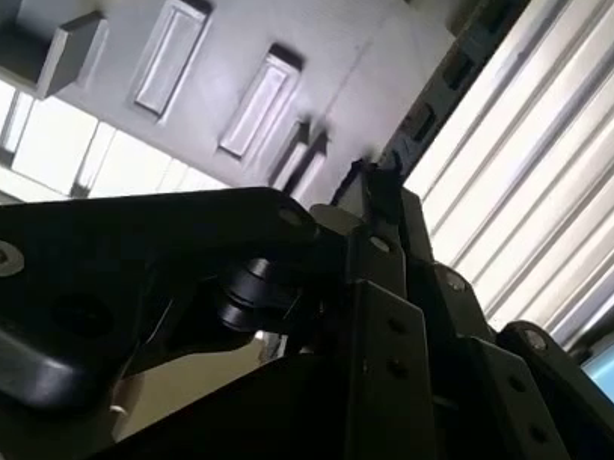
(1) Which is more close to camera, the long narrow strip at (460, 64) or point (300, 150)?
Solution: the long narrow strip at (460, 64)
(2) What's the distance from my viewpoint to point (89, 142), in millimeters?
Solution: ~314 mm
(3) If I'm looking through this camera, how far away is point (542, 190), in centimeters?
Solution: ~31.5 cm
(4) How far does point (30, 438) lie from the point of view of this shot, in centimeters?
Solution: ~6.7 cm
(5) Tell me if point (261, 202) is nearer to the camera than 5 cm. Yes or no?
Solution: no
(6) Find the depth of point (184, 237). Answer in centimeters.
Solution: ~9.3 cm
